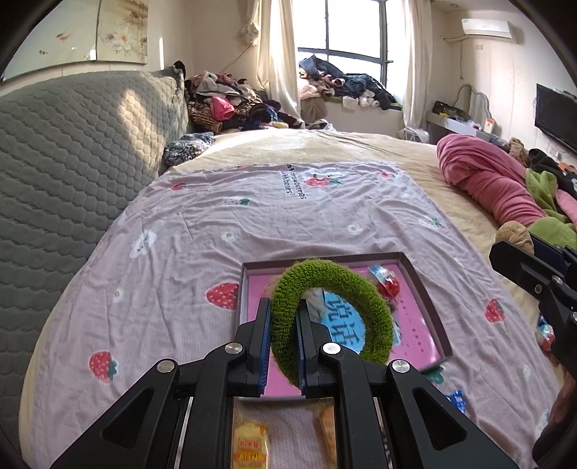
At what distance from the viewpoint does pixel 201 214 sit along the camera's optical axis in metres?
0.53

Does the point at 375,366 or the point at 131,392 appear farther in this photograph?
the point at 375,366

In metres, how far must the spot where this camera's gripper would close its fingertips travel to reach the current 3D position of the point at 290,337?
0.03

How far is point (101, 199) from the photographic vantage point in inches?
20.91

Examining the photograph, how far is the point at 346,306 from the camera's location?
0.34 meters

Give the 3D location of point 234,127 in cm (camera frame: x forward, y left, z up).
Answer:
(149.1, 38.0, 91.0)

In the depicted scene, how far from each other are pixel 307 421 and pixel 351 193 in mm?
561

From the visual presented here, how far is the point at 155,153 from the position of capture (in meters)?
0.87

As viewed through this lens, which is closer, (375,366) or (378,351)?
(375,366)

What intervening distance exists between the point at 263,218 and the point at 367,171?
480mm

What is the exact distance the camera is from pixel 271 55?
5.411 feet

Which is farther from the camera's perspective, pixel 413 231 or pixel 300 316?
pixel 413 231

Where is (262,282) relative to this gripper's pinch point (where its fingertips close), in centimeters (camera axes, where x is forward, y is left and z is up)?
(24.8, 3.8, -2.5)

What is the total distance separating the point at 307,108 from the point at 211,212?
7.289 feet

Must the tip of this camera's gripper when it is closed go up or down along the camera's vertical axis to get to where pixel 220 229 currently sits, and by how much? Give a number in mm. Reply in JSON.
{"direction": "up", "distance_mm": 73}

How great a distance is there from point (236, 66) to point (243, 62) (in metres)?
0.09

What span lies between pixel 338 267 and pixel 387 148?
1263 millimetres

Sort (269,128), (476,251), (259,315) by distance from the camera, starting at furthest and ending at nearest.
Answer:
(269,128), (476,251), (259,315)

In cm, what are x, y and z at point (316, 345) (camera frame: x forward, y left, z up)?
(8.5, -1.3, -4.0)

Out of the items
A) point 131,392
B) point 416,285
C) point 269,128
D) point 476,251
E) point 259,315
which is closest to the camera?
point 131,392

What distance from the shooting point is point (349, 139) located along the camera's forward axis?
119.2cm

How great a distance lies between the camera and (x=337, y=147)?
3.446 feet

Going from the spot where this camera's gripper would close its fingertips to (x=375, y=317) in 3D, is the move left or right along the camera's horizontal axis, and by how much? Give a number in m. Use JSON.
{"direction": "right", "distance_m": 0.053}

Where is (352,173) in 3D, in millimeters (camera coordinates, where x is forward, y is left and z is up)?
(732, -239, 260)

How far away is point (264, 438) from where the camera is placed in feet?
0.59

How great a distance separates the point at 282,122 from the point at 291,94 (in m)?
0.65

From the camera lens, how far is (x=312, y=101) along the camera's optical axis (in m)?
2.12
